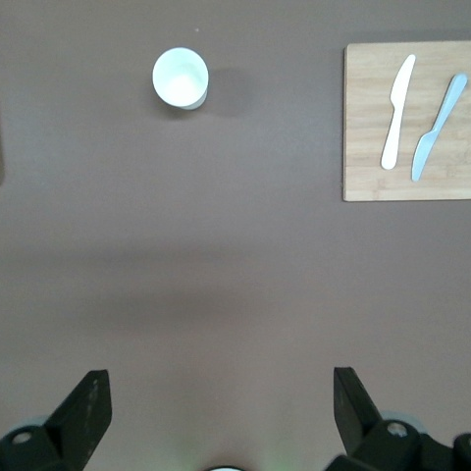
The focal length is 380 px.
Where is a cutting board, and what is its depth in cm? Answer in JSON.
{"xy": [467, 167], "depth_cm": 59.4}
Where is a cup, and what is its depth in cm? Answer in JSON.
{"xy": [180, 71], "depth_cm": 54.7}
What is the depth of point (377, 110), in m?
0.58
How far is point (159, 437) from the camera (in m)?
0.68
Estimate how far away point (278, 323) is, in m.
0.64
